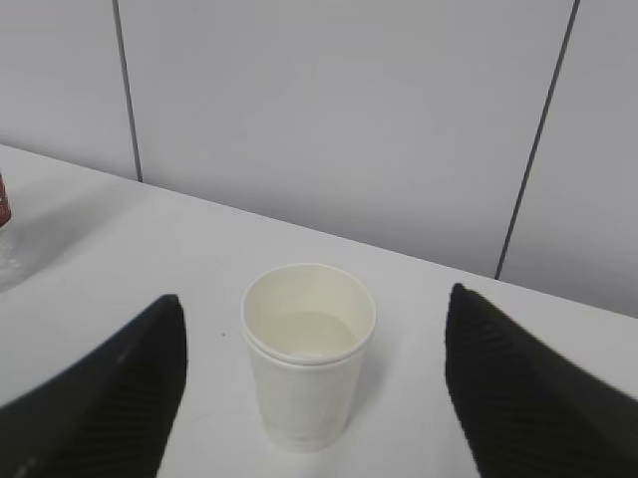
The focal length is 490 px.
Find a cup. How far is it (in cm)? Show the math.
Pixel: (309, 314)
Opposite edges: (308, 264), (308, 450)
Span in the image = 450 - 264 = 186 px
Actual span ~ 10.4 cm
Distance = focal length * actual span / span in the image = 490 * 10.4 / 186 = 27.4 cm
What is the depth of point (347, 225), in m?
0.500
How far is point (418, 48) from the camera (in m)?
0.392
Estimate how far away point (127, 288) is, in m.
0.401
